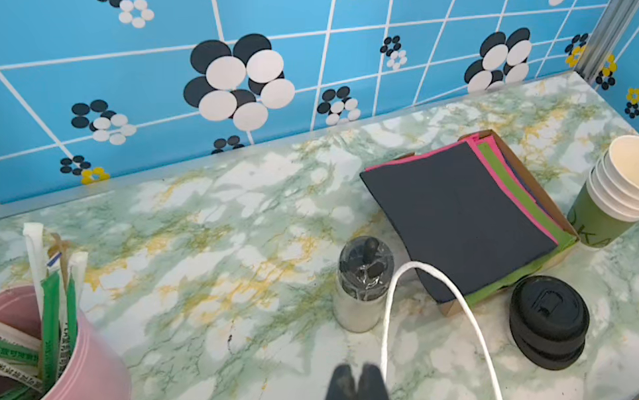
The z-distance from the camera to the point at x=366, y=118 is 79.5 centimetres.
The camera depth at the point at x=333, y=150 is 73.0 centimetres.
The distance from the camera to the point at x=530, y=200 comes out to 63.9 centimetres.
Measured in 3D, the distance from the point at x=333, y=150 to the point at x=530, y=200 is 31.0 centimetres.
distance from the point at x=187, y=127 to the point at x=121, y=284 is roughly 22.3 centimetres
